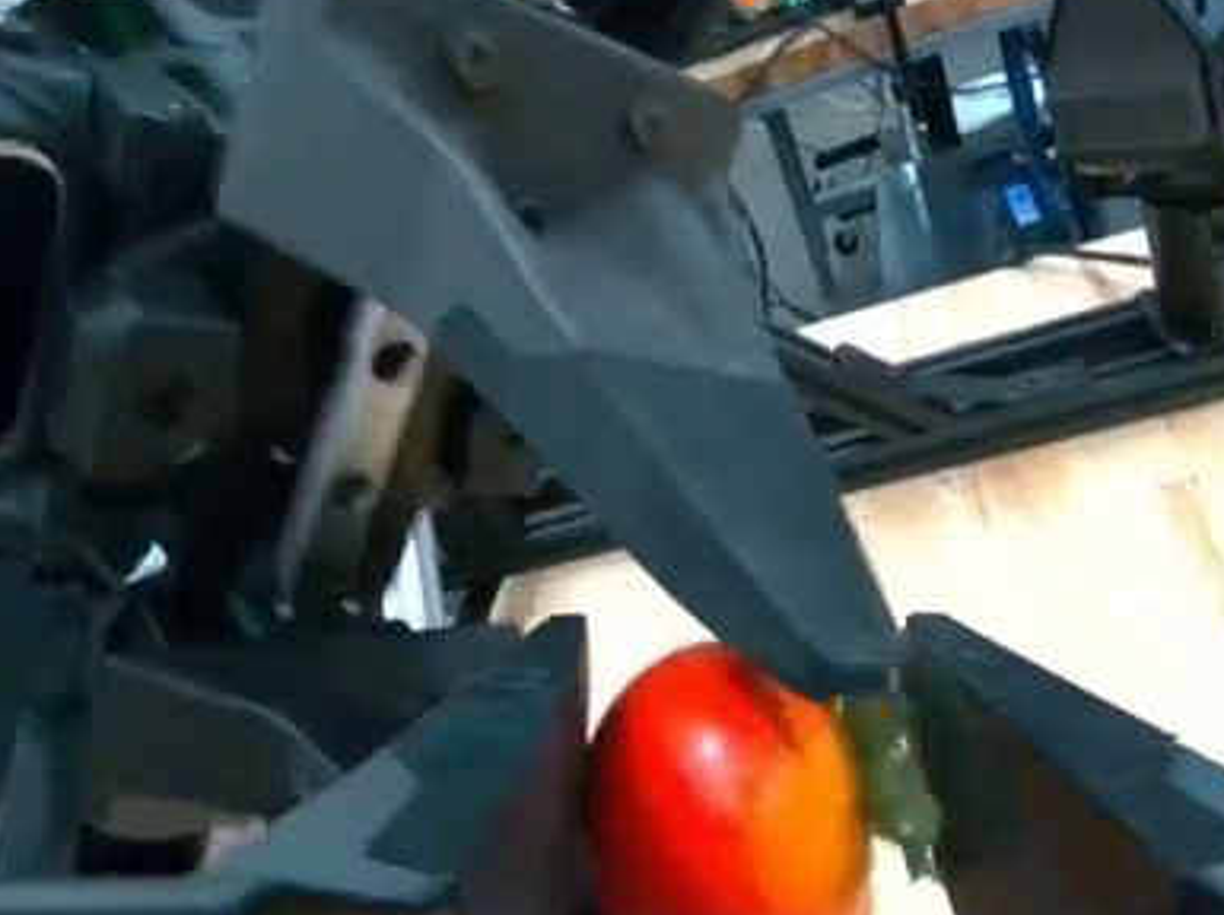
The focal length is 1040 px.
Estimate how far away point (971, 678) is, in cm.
8.8
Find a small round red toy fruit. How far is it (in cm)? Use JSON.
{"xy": [729, 837], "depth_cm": 8.6}
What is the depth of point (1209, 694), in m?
0.320
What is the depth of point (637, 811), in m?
0.090
